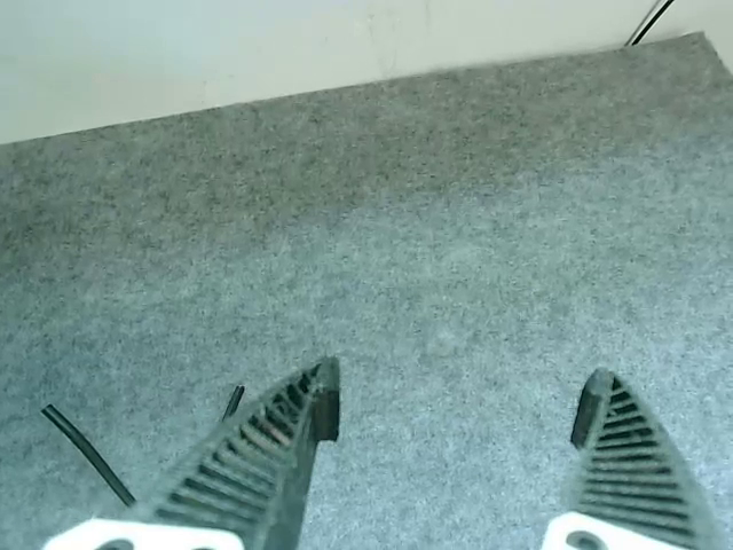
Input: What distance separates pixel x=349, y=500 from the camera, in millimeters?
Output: 279 millimeters
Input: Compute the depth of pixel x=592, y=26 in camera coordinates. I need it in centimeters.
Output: 40.8 centimeters
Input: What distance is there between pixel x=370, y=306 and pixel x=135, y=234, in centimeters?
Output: 15.7 centimeters
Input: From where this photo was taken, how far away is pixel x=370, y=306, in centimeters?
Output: 32.4 centimeters
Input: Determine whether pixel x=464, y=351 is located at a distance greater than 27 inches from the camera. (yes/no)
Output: no
